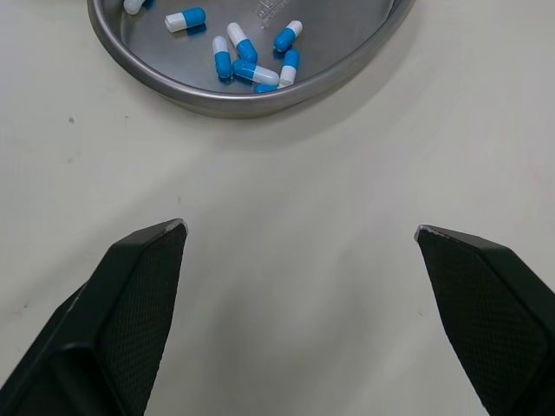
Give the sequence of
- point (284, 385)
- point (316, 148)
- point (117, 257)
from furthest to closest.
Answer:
point (316, 148)
point (284, 385)
point (117, 257)

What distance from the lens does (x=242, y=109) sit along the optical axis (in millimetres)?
141

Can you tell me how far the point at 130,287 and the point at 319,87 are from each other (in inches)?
4.47

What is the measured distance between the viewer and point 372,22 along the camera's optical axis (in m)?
0.18

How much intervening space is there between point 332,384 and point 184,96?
0.13 meters

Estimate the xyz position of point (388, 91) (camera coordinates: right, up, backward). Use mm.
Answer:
(55, 59, -169)

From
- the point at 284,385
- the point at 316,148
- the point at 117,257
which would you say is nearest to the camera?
the point at 117,257

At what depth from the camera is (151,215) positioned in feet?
0.46

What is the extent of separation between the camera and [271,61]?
0.17 metres

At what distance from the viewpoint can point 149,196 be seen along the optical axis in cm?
14.2

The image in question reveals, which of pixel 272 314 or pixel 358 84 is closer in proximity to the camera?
pixel 272 314

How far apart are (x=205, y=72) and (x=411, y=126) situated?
10.2 centimetres

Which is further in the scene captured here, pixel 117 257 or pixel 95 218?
pixel 95 218

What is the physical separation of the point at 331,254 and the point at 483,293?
0.07 meters

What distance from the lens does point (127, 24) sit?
160 millimetres

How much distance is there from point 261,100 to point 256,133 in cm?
2.0

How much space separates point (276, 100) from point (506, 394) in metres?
0.12

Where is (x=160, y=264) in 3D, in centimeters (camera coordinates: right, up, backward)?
(-2.8, -1.3, -8.0)

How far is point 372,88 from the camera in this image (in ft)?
0.55

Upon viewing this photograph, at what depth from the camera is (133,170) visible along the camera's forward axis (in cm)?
14.4

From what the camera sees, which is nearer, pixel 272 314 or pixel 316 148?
pixel 272 314

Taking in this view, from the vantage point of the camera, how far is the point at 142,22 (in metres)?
0.16

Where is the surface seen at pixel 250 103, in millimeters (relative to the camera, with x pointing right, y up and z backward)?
(-11, 44, -139)
